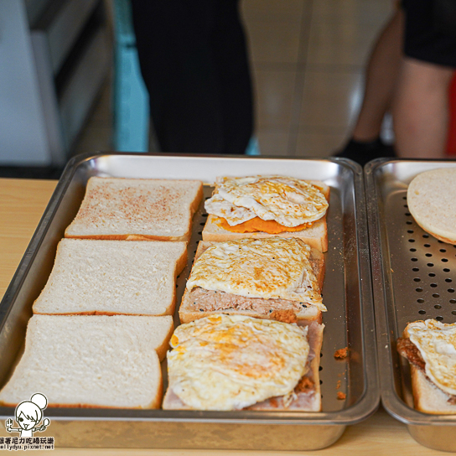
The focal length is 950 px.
What is the distance between the camera and the toast slice with seasoning seen at (137, 209)?
1) 49.5 cm
2) 81.2 cm
Answer: 2) 81.2 cm
Can you tell me whether the point at (212, 210) or the point at (256, 380) is closer to the camera?
1) the point at (256, 380)
2) the point at (212, 210)
Answer: 1) the point at (256, 380)
Length of the straight line joining the point at (212, 210) and the meat patty seen at (235, 302)?
1) 11.2 cm
2) 16.6 cm
Answer: 1) 11.2 cm
Find the distance between the meat patty seen at (235, 302) and the camera.
1) 105.5 cm
2) 71.1 cm
Answer: 2) 71.1 cm
